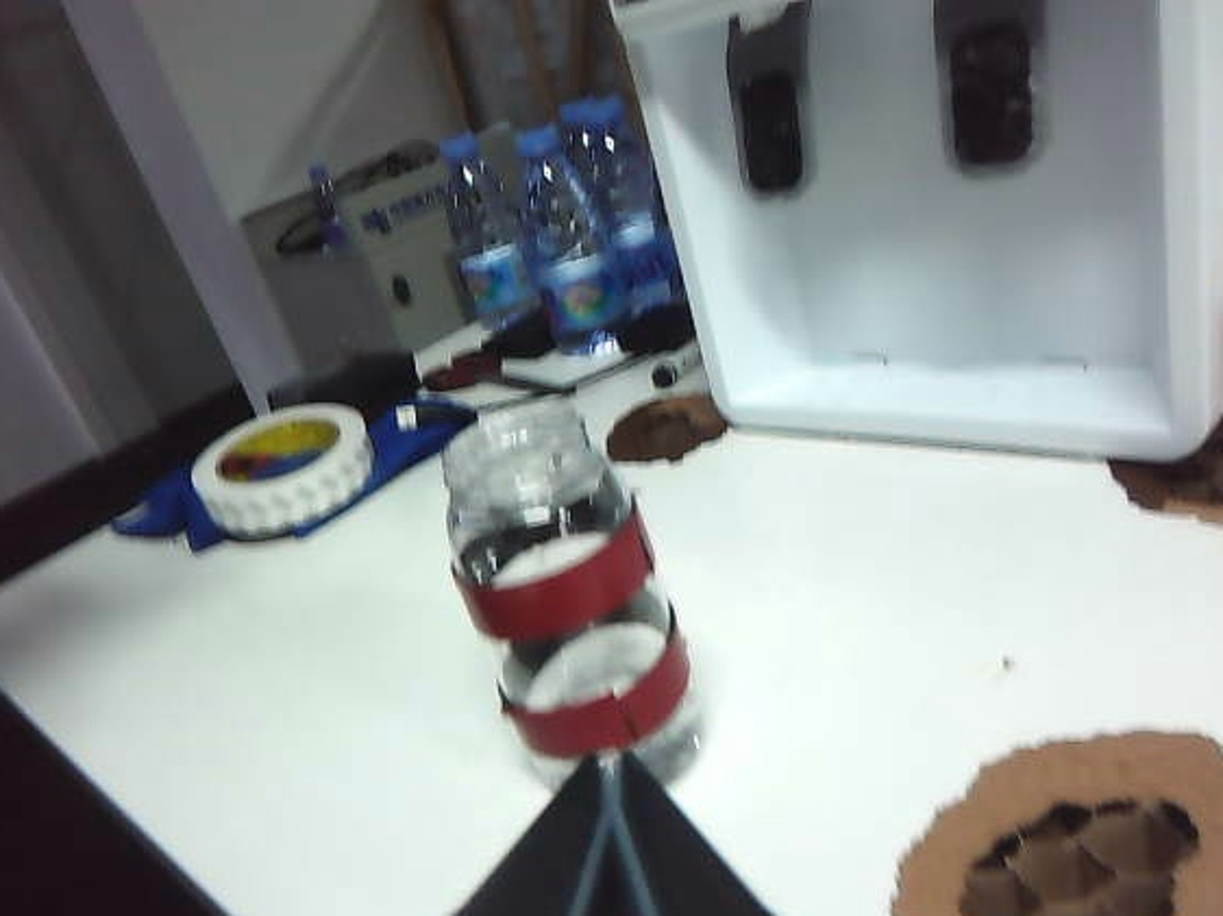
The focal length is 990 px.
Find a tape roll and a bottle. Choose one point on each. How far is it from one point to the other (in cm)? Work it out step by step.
Tape roll: pixel (297, 462), depth: about 66.7 cm
Bottle: pixel (571, 260), depth: about 75.6 cm
Gap in the image plane: about 24.3 cm
Depth gap = 75.6 - 66.7 = 8.9 cm
Total distance = sqrt(gap in the image plane^2 + depth gap^2) = sqrt(24.3^2 + 8.9^2) = 25.9 cm
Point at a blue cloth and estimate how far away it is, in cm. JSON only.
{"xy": [170, 510], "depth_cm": 72.3}
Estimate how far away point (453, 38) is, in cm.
255.4
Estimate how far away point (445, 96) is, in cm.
266.3
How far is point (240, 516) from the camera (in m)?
0.645
